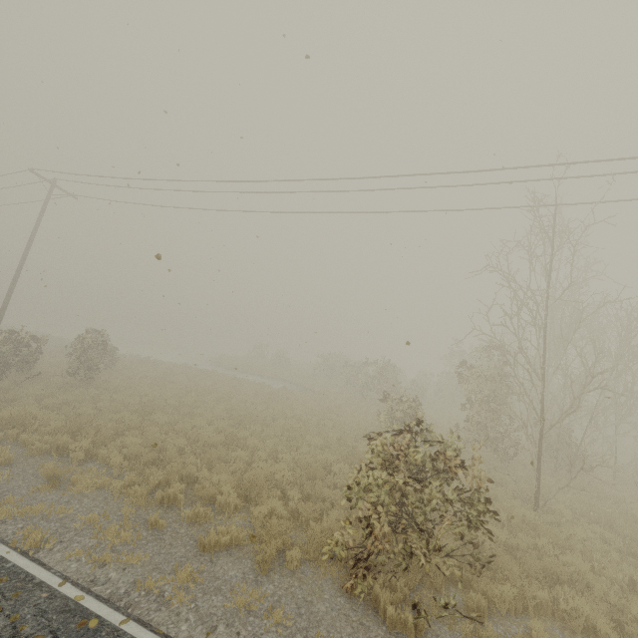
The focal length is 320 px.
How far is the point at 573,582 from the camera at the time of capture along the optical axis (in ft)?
23.7

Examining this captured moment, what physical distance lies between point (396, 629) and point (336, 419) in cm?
1216

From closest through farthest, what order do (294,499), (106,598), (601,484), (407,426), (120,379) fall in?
1. (106,598)
2. (407,426)
3. (294,499)
4. (601,484)
5. (120,379)

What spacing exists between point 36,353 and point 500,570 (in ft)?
71.3

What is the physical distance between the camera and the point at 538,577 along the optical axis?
7.30 metres

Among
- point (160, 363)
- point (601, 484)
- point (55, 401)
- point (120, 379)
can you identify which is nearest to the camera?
point (601, 484)

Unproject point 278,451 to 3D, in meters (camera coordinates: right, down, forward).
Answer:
(-1.50, 4.92, 11.88)

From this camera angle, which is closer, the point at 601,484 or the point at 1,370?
the point at 601,484

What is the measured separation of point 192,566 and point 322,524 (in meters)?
3.12

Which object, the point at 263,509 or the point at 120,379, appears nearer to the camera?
the point at 263,509

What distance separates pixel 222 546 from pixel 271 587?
1.38 m

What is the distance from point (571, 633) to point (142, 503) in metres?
9.27

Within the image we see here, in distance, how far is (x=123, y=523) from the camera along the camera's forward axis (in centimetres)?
702

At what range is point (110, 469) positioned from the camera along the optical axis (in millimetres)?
9336

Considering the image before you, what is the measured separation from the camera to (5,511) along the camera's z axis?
6.64 meters

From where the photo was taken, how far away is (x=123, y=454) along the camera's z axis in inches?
399

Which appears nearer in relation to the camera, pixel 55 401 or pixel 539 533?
pixel 539 533

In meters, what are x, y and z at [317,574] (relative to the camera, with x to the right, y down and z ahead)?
(-0.03, 5.09, 6.35)

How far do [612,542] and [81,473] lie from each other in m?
15.0

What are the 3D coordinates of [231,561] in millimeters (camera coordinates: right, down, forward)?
(-1741, 4845, 6367)

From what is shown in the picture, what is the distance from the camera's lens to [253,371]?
33250mm

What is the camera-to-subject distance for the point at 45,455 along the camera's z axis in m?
9.57
